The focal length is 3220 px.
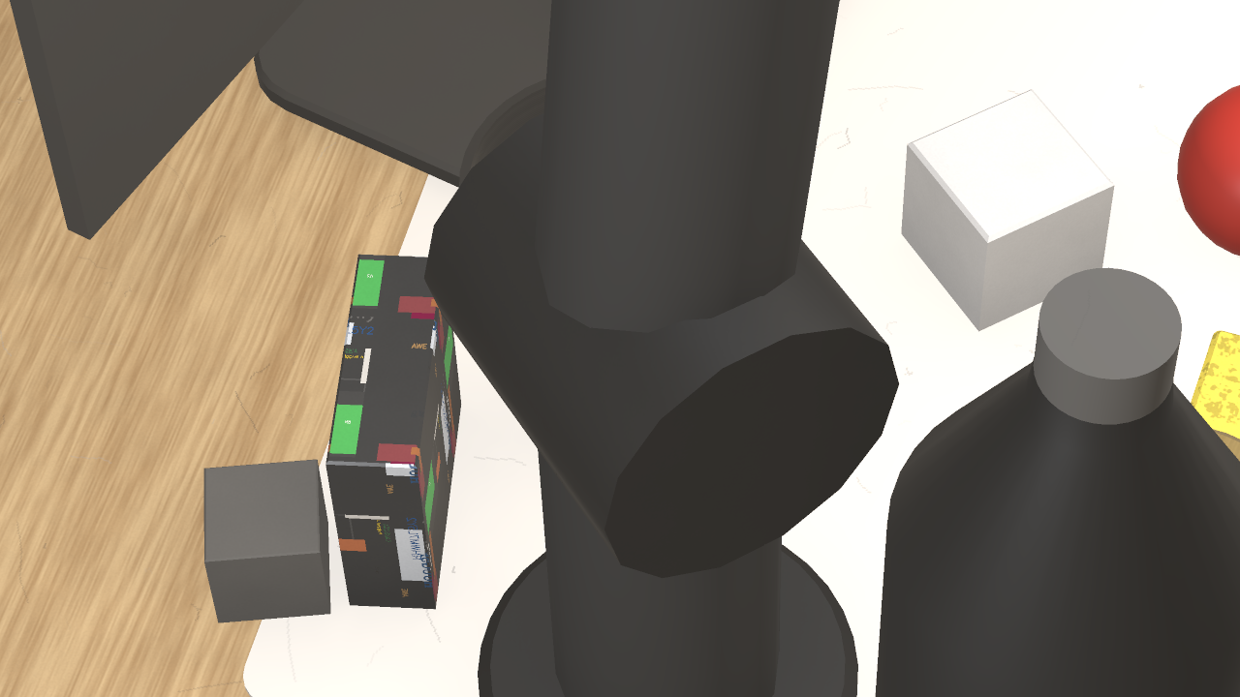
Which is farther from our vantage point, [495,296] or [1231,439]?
[1231,439]

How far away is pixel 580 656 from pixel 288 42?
0.325m

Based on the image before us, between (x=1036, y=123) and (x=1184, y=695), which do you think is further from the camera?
(x=1036, y=123)

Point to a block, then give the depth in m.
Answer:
(1005, 207), 1.042 m

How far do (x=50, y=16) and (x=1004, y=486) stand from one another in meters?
0.304

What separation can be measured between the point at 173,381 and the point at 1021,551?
0.436 m

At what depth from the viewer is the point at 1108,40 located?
115.2 centimetres

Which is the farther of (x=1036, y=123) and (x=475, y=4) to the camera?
(x=475, y=4)

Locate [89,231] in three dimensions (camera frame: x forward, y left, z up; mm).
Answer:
(921, 152, 33)

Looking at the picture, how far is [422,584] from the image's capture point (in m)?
1.000

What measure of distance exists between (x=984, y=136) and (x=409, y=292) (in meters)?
0.205

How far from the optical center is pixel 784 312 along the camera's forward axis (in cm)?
78.1

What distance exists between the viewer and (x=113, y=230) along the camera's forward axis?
1.113 metres

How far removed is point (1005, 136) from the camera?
1061 millimetres

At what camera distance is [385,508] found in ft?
3.178

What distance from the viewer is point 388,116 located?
44.32 inches

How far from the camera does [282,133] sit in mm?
1138

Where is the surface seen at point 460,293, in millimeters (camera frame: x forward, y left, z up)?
(826, 41, 14)
